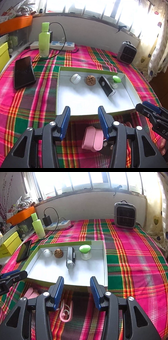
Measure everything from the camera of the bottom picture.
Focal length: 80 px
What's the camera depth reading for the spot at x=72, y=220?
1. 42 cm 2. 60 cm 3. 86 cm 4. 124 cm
2.

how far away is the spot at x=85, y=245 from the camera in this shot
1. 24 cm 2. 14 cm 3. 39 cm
1.

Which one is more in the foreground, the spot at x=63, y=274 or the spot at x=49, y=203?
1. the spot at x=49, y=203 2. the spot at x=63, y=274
2.

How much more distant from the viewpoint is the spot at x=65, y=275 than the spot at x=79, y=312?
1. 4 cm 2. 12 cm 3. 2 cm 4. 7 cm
4.

